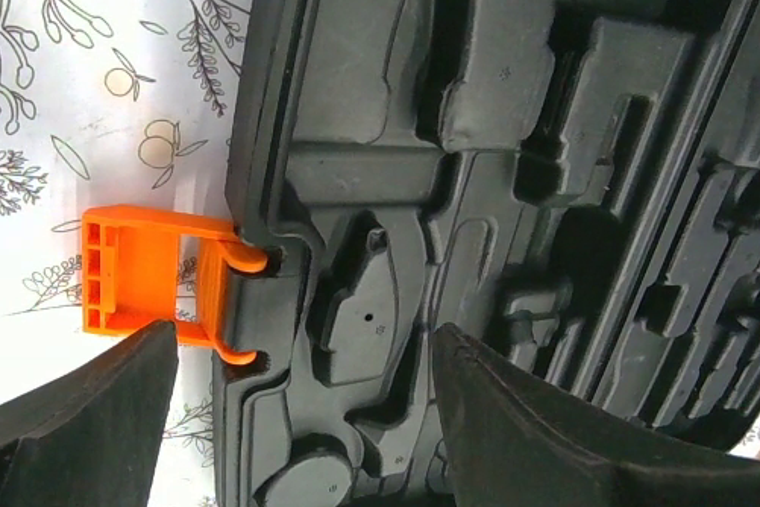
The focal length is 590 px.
Query: Which way should the gripper move sideways to back away from the orange latch at column 132, row 245, right or left, from the camera's view?
Result: right
Query: If the robot kept only the left half of the image, would the orange latch at column 132, row 245 still be visible?
Result: yes
